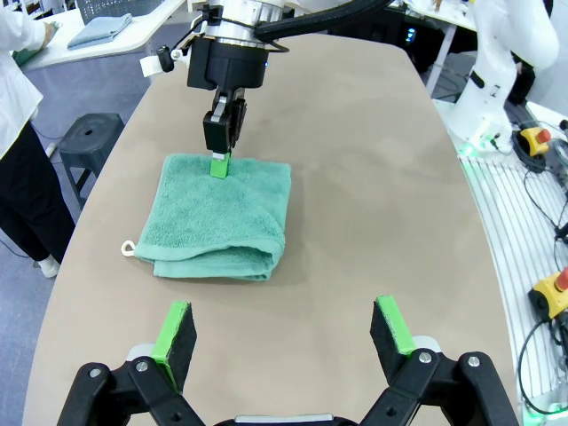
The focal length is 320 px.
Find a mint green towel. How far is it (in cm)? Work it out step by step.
Location: (223, 217)
Edges: (150, 213), (285, 224)
Apparent size = √((285 − 150)² + (224 − 213)²) = 135 px
Real size ≈ 17.6 cm
Depth = focal length × real size ÷ apparent size = 320 × 17.6 ÷ 135 = 41.7 cm
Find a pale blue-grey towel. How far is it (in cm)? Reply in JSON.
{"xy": [100, 30], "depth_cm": 75.7}
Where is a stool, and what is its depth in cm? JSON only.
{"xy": [90, 137], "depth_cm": 117.0}
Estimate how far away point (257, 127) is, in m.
0.52
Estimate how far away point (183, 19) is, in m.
2.93
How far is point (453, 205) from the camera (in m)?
0.45
